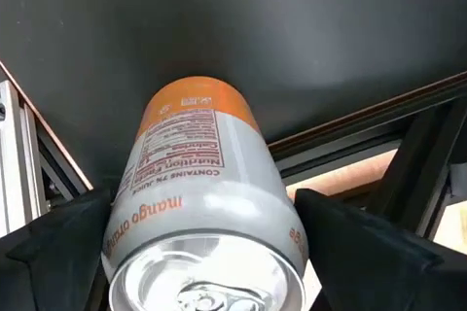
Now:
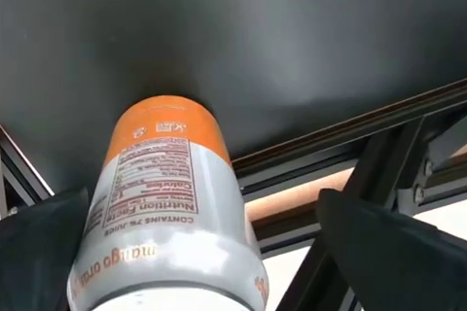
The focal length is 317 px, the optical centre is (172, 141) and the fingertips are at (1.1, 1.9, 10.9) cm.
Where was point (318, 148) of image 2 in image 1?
[358, 128]
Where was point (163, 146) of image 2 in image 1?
[189, 116]
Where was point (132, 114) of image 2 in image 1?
[159, 96]
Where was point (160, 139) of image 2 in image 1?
[185, 111]
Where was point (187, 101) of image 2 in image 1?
[211, 79]
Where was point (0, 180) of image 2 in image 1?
[38, 169]
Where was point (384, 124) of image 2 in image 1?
[430, 102]
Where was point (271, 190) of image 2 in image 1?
[311, 173]
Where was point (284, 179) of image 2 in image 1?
[324, 161]
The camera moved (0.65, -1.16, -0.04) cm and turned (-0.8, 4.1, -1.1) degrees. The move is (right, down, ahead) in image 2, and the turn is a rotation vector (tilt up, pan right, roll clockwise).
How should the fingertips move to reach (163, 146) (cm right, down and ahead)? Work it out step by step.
Same point in image 1: (189, 116)
Lens distortion: small
With the camera's turn undone = (189, 116) rotated by (0.8, -4.1, 1.1) degrees = (167, 112)
Parallax in y = 112 - 146 = -34 px
Pixels from centre = 112 - 141 = -29 px
Depth = (focal length × move down - pixels from centre × move ahead) / parallax = (317 × (-1.16) - (-29) × (-0.04)) / (-34) = (-367.72 - 1.16) / (-34) = -368.88 / (-34) = 10.8 cm
Right of the camera = (x - centre x) × depth / focal length = (163 - 172) × 10.8 / 317 = -0.3 cm
Down from the camera = (y - centre y) × depth / focal length = (146 - 141) × 10.8 / 317 = 0.2 cm
From the fingertips = (right, down, depth) - fingertips = (-0.3, 0.2, 10.8) - (1.1, 1.9, 10.9) = (-1.4, -1.7, -0.1) cm
Would the fingertips close on that exact spot? maybe
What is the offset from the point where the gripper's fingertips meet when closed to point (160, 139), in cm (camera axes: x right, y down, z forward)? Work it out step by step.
Same point in image 1: (185, 111)
Lens distortion: small
With the camera's turn undone = (185, 111) rotated by (0.8, -4.1, 1.1) degrees = (163, 107)
Parallax in y = 107 - 139 = -32 px
Pixels from centre = 107 - 141 = -34 px
Depth = (focal length × move down - pixels from centre × move ahead) / parallax = (317 × (-1.16) - (-34) × (-0.04)) / (-32) = (-367.72 - 1.36) / (-32) = -369.08 / (-32) = 11.5 cm
Right of the camera = (x - centre x) × depth / focal length = (160 - 172) × 11.5 / 317 = -0.4 cm
Down from the camera = (y - centre y) × depth / focal length = (139 - 141) × 11.5 / 317 = -0.1 cm
From the fingertips = (right, down, depth) - fingertips = (-0.4, -0.1, 11.5) - (1.1, 1.9, 10.9) = (-1.5, -2.0, 0.6) cm
Would the fingertips close on that exact spot? maybe
